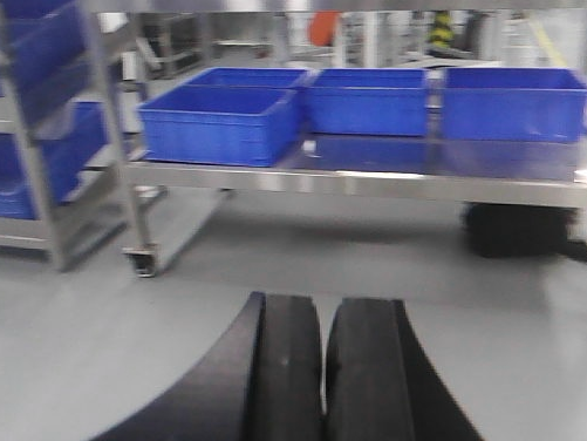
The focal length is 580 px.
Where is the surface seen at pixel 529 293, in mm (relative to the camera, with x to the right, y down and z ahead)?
(690, 215, 1687)

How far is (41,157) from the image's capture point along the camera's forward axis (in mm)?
1783

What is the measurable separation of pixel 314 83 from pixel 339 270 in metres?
0.671

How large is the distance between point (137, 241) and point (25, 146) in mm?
424

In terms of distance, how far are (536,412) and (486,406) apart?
10.5cm

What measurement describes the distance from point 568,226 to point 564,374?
60.5 centimetres

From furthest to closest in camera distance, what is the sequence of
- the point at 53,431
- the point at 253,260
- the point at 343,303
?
the point at 253,260, the point at 53,431, the point at 343,303

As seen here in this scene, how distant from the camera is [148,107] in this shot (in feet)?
5.858

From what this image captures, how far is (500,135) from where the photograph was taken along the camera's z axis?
178.3cm

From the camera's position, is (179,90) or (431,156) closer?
(431,156)

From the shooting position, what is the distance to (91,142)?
86.72 inches

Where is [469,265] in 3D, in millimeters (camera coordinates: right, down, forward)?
(561, 144, 1835)

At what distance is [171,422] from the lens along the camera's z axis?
76 millimetres

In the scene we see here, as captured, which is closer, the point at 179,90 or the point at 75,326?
the point at 75,326

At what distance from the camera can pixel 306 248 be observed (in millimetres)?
1994

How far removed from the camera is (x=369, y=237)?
6.656ft

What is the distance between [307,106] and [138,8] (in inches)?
25.08

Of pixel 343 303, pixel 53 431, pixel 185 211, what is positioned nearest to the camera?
pixel 343 303

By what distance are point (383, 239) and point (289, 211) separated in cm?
41.4

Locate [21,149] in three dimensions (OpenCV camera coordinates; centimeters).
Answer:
(-79.8, -20.9, 173.9)

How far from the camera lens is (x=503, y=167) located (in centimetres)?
157.6

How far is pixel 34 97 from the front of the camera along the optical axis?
1.753m
